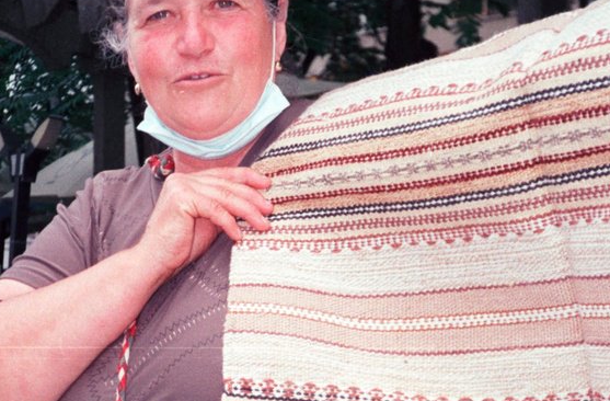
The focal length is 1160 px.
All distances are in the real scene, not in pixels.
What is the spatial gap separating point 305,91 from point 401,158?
6927 mm

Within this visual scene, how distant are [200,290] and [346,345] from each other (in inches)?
9.2

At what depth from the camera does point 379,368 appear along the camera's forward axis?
133 centimetres

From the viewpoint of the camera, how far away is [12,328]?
1503 mm

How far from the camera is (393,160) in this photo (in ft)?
4.52

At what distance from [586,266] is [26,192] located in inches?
508

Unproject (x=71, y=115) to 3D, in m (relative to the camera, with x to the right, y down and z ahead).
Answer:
(-2.36, -0.86, 11.71)

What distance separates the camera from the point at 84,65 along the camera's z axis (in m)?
8.99

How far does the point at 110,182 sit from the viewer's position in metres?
1.76

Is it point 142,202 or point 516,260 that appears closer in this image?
point 516,260

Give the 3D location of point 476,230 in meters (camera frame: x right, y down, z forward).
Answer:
(0.19, 0.04, 1.33)

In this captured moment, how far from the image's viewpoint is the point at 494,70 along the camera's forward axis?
1.34 meters

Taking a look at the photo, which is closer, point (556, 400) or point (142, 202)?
point (556, 400)

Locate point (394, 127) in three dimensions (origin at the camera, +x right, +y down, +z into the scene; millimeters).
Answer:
(105, -84, 1388)

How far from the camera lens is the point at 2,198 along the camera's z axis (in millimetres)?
17608

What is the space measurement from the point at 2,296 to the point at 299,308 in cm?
48

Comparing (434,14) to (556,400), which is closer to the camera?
(556,400)

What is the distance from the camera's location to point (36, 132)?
12.2 m

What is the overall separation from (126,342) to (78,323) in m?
0.07

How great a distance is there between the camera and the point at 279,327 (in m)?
1.35

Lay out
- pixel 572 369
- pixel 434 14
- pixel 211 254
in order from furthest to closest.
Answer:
1. pixel 434 14
2. pixel 211 254
3. pixel 572 369

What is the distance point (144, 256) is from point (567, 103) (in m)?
0.55

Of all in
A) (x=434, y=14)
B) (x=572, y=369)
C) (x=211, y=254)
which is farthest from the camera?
(x=434, y=14)
